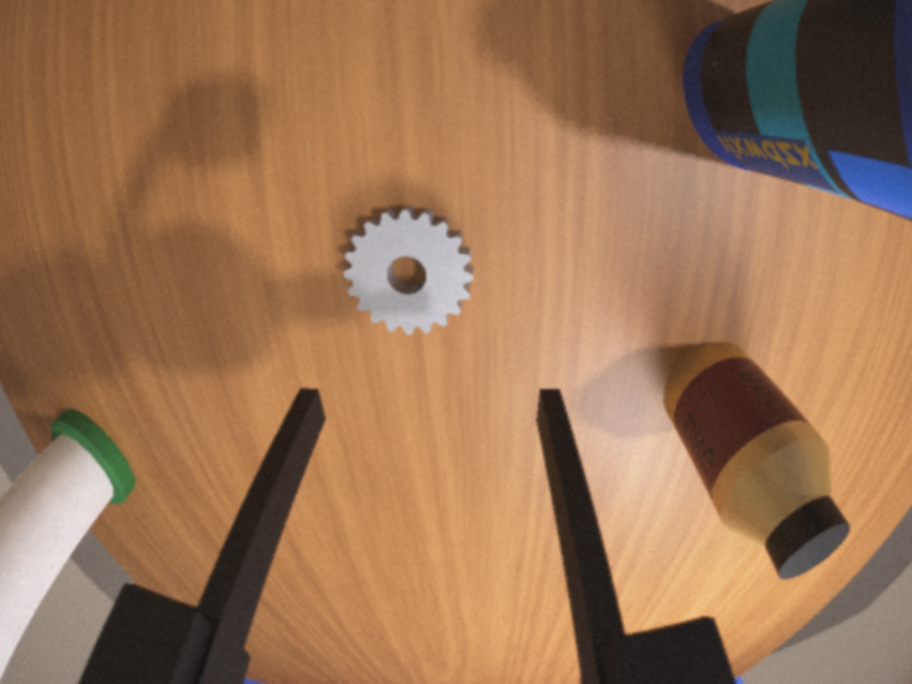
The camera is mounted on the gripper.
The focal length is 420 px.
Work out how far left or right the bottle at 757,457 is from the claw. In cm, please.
11 centimeters to the right, approximately.
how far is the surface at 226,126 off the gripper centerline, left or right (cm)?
Around 9 centimeters to the left.
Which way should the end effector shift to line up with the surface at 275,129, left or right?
Left, as far as I can tell.
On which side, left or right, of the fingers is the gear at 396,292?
Going by the photo, left.
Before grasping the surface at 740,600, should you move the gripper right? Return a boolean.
True
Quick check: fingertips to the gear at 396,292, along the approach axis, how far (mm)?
Roughly 66 millimeters ahead of the tips.
